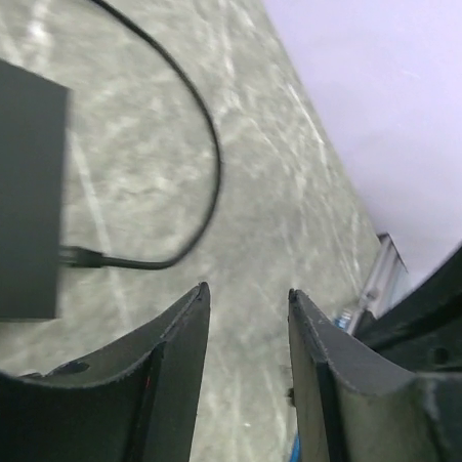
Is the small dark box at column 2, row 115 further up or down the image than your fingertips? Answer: up
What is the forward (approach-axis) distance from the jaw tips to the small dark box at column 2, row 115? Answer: 130 mm
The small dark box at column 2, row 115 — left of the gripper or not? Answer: yes
